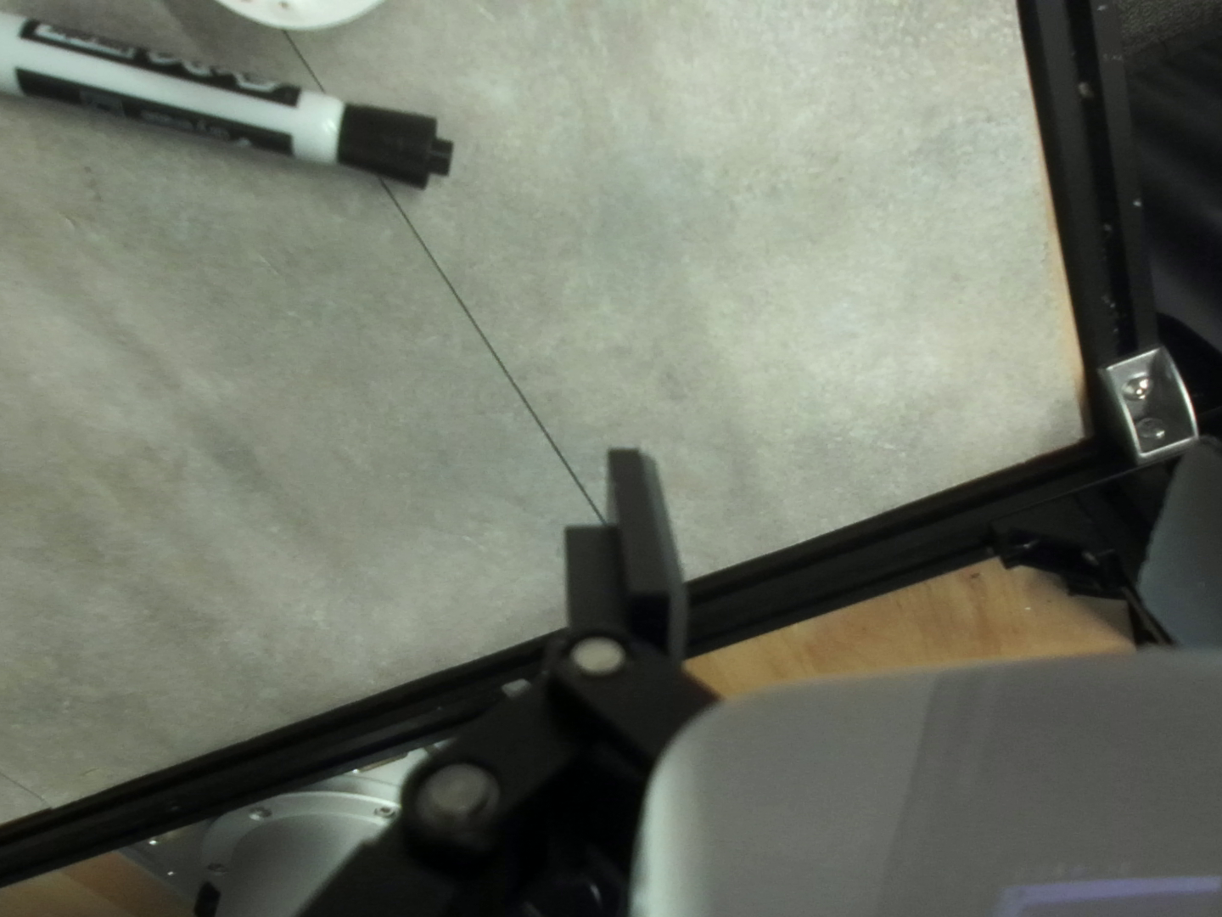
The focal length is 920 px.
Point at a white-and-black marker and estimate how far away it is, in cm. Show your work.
Position in the image: (18, 55)
Endpoints: (180, 130), (197, 63)
Span in pixels = sqrt((197 - 180)^2 + (130 - 63)^2) = 69 px
Real span: about 1.5 cm
Depth = focal length * real span / span in pixels = 920 * 1.5 / 69 = 20.0 cm
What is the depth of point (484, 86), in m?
0.227
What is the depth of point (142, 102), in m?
0.208
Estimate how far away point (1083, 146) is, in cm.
24.5
